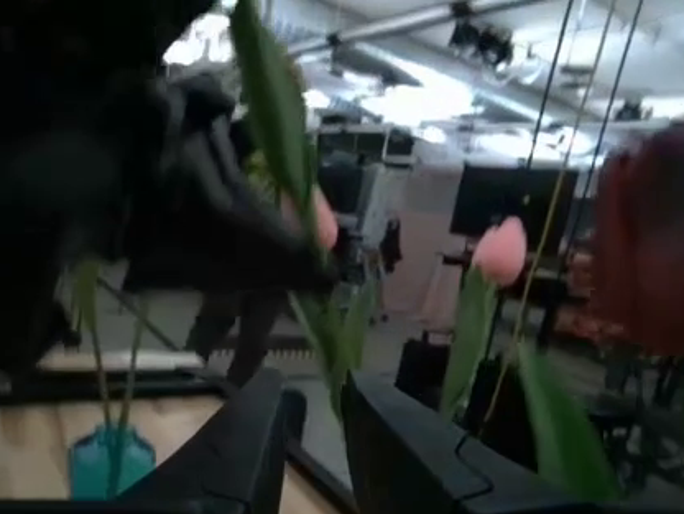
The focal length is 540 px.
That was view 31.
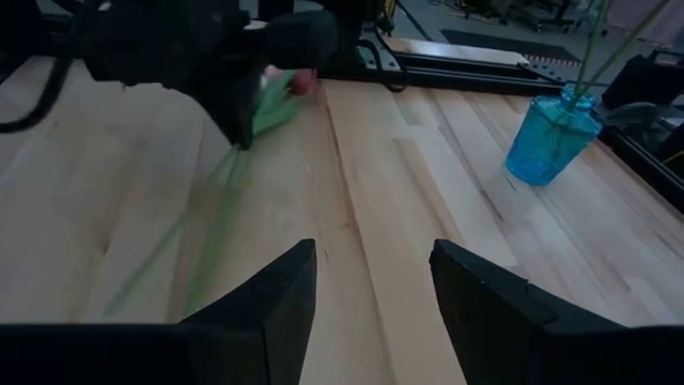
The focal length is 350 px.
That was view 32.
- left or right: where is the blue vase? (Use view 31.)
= left
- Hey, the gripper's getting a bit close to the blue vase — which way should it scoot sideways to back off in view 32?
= left
